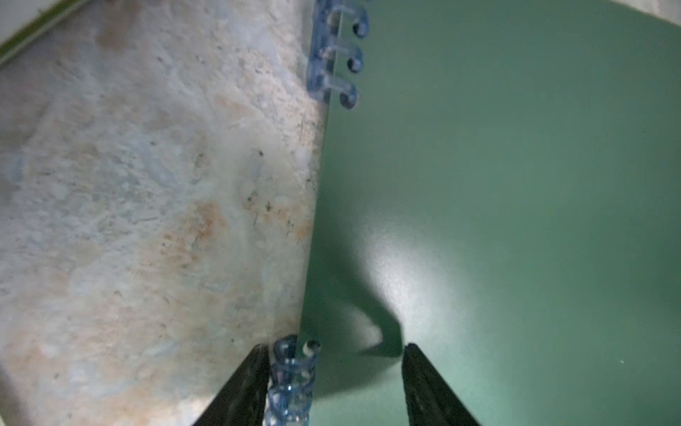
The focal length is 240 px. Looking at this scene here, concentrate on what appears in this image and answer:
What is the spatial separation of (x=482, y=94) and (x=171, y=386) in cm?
16.1

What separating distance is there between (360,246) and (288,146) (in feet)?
0.145

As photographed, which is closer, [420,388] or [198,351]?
[420,388]

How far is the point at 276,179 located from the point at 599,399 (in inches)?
7.44

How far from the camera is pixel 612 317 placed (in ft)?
0.372

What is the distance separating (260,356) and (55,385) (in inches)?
3.13

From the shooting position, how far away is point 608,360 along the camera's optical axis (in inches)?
4.63

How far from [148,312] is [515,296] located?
15.0 cm

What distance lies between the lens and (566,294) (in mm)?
108

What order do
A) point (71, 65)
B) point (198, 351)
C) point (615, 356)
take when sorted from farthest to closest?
point (615, 356)
point (198, 351)
point (71, 65)

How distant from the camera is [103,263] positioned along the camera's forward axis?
8.4 centimetres

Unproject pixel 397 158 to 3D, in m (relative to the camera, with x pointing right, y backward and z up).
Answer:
(0.023, -0.089, 0.020)

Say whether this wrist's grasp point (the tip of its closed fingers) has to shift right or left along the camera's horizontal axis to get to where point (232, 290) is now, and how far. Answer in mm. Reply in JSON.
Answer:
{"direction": "left", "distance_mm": 40}

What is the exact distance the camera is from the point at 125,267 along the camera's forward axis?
0.085 meters

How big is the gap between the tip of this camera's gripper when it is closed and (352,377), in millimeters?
17

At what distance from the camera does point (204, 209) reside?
0.086m

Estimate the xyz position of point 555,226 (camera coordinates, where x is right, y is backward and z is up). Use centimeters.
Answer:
(9.3, -10.1, -0.3)

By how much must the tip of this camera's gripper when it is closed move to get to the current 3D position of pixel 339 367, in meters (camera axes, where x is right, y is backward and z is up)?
(0.002, -0.005, -0.009)

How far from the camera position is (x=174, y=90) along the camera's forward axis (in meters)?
0.078

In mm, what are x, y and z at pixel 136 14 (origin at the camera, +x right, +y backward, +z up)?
(-61, -73, 58)

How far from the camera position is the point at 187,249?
0.087m

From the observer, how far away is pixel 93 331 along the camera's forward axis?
0.088 meters

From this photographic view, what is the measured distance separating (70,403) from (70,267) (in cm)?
5.2

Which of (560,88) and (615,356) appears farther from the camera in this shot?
(615,356)

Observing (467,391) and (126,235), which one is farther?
(467,391)

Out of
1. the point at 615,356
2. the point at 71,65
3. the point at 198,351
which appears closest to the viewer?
the point at 71,65

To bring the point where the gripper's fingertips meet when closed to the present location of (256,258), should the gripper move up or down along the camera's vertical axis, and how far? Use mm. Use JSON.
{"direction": "up", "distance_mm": 36}
